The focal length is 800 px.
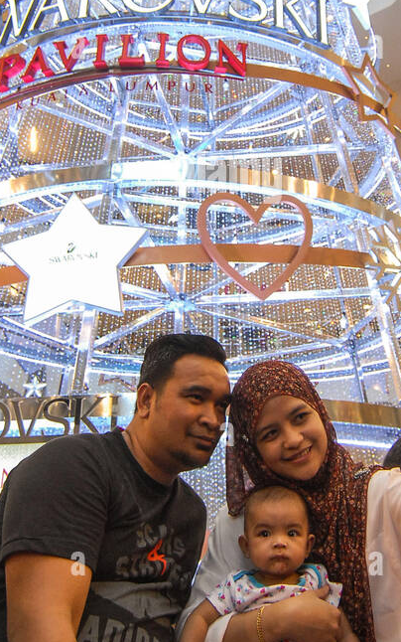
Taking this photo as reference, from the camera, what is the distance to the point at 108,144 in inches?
172

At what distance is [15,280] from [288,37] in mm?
2002

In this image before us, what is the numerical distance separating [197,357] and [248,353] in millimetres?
4146

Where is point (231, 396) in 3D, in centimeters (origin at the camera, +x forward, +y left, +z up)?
(170, -7, -15)

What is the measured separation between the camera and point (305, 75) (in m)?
4.27

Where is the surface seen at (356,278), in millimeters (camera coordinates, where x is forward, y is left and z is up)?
(5661, -1113, 307)

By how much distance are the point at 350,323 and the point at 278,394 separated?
4776mm

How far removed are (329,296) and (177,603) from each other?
11.4ft

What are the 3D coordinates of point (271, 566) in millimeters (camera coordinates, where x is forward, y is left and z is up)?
(1630, -140, -473)

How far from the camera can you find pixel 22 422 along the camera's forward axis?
3400mm

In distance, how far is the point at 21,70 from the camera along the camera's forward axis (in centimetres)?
432

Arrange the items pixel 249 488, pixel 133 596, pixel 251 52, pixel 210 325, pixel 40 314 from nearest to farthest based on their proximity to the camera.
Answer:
pixel 133 596, pixel 249 488, pixel 40 314, pixel 210 325, pixel 251 52

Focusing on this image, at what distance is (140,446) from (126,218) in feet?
13.6

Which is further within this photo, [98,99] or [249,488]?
[98,99]

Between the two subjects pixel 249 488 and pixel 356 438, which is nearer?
pixel 249 488

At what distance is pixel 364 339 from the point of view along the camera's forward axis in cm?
622

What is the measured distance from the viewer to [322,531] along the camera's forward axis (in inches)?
66.1

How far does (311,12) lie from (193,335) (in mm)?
3557

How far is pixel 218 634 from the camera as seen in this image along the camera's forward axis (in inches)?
61.8

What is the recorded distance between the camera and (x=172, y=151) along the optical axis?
629 cm

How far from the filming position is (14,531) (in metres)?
1.32

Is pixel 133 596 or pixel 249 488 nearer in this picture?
pixel 133 596

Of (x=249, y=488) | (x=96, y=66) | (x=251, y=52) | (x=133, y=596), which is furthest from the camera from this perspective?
(x=251, y=52)
